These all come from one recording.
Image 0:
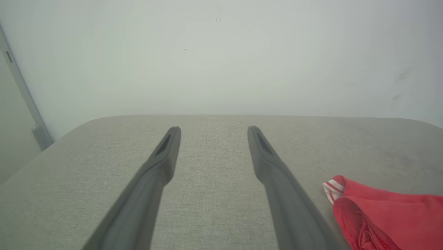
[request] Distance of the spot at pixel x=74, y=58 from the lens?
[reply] Approximately 57.3 centimeters.
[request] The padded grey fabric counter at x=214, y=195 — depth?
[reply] 24.5 centimeters.
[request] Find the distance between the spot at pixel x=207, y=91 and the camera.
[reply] Depth: 63.7 centimeters.
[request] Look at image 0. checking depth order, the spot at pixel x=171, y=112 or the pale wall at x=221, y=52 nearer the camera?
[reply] That would be the pale wall at x=221, y=52.
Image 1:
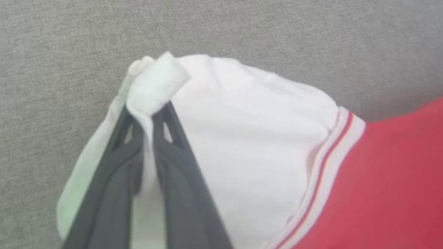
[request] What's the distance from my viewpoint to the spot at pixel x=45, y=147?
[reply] I'd estimate 15.6 centimeters.
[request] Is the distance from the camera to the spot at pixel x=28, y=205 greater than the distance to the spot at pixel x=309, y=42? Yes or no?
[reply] No
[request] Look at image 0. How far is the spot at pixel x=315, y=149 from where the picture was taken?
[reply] 34.2 centimeters or so.
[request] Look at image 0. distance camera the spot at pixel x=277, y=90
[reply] It's about 64.2 centimeters away.
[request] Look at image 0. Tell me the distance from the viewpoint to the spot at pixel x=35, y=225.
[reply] 20.0 centimeters or so.
